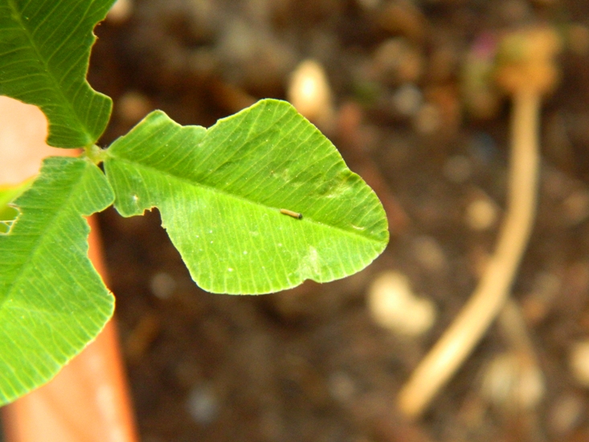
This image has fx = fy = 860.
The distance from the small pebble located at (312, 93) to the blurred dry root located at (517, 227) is 1 inch.
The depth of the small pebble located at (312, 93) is 4 inches.
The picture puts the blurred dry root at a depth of 4 inches.
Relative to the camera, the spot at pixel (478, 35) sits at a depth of 4 inches.
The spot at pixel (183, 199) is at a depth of 2 inches.
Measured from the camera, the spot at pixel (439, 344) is 4 inches away.
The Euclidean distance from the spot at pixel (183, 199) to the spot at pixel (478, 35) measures 3 inches.
